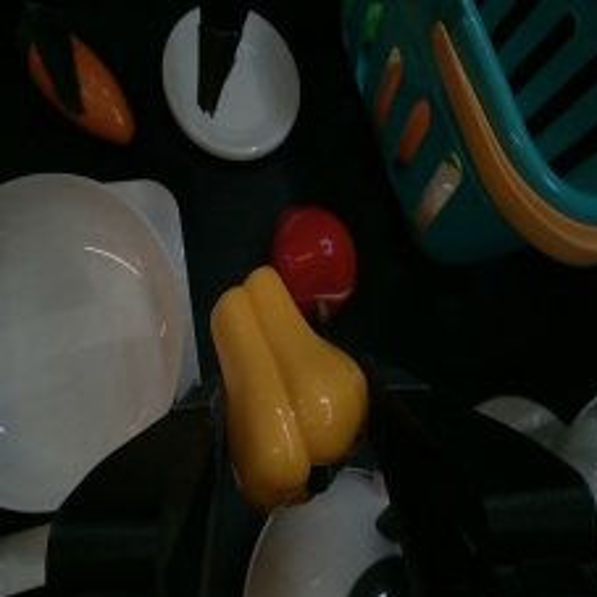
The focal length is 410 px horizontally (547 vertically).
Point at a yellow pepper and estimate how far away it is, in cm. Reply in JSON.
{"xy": [322, 416], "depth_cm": 11.5}
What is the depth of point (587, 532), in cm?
7.1
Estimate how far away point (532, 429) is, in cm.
28.8
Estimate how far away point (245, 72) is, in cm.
29.9
